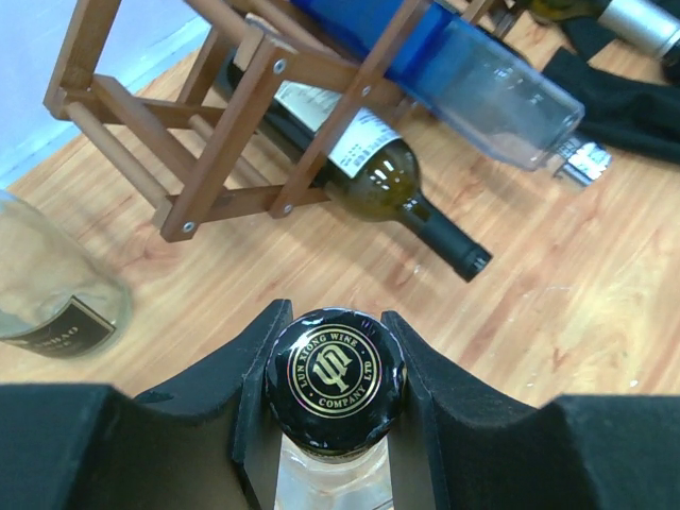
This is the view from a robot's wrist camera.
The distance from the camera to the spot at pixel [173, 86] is 19.7 inches.
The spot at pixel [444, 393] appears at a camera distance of 3.1 inches.
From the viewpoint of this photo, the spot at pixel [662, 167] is 19.8 inches away.
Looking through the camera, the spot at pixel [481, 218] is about 18.2 inches away.
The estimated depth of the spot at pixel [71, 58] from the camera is 10.7 inches.
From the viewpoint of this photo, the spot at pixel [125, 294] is 15.5 inches away.
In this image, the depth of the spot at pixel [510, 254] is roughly 17.7 inches.
